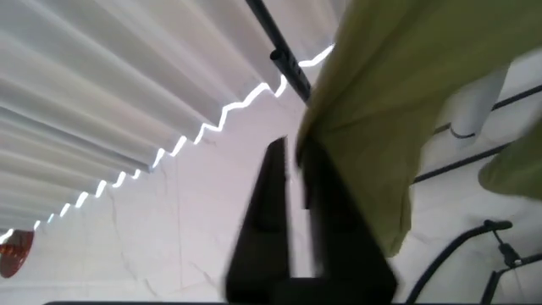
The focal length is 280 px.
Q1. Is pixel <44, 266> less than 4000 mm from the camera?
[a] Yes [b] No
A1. [a] Yes

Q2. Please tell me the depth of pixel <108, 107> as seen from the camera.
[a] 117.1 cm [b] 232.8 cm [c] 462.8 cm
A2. [a] 117.1 cm

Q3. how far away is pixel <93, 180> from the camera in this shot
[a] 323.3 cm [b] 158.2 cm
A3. [b] 158.2 cm

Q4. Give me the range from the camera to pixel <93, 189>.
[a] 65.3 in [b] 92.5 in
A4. [a] 65.3 in

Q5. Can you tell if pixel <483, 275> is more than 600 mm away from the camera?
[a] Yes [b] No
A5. [a] Yes

